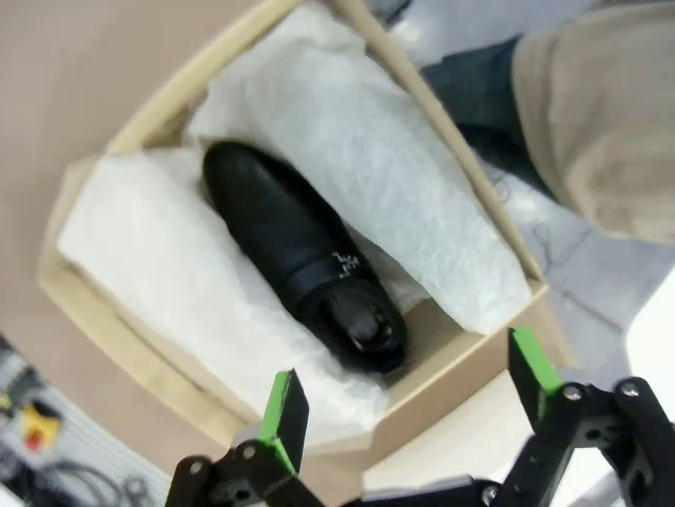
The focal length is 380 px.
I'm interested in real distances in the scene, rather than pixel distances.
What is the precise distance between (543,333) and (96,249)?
1.826 ft

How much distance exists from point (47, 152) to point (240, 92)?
253mm

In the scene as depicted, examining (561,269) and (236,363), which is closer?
(236,363)

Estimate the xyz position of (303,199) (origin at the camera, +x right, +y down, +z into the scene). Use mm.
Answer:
(-30, -51, 320)

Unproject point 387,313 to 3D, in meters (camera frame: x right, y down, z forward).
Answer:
(0.046, 0.049, 0.350)

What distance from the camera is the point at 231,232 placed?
319 mm

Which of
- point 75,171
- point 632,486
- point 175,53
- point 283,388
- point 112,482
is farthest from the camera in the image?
point 112,482

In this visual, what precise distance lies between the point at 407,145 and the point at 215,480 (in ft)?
0.84

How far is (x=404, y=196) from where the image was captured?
0.927 ft

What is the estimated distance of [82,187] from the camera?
0.875ft

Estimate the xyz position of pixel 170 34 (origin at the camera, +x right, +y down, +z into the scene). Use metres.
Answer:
(-0.168, -0.224, 0.310)

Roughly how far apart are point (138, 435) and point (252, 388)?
28.3 cm

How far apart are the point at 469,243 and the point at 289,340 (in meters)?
0.17

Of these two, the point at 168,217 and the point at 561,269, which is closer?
the point at 168,217

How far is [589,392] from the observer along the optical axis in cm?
9.5

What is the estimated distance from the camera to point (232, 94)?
28.6 cm

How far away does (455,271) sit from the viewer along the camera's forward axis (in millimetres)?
297

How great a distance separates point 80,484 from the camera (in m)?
0.68

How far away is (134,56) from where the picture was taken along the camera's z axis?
0.31 meters

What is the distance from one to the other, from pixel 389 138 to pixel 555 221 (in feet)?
4.45

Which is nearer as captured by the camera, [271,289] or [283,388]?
[283,388]

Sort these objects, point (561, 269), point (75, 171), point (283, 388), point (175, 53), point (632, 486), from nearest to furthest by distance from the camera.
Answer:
point (632, 486), point (283, 388), point (75, 171), point (175, 53), point (561, 269)

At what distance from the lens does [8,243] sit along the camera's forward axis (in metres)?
0.36
